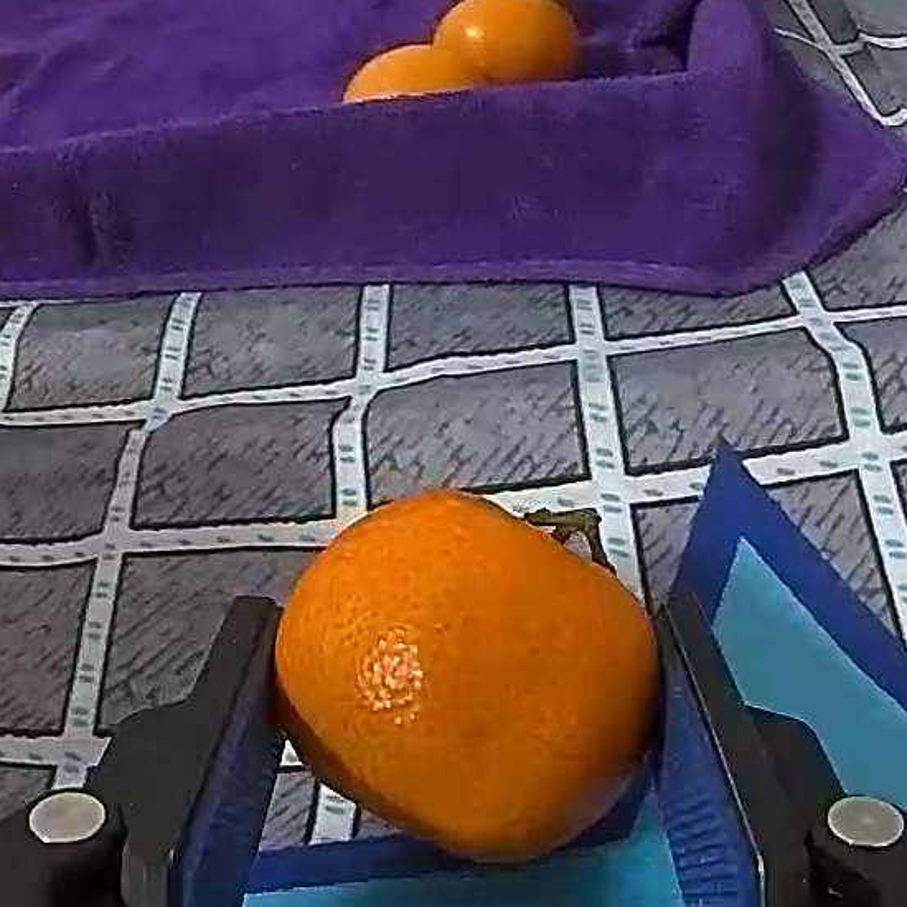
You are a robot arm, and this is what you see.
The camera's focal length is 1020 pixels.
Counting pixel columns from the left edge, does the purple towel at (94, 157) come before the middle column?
yes

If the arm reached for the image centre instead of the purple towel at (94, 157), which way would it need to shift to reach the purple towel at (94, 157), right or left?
left

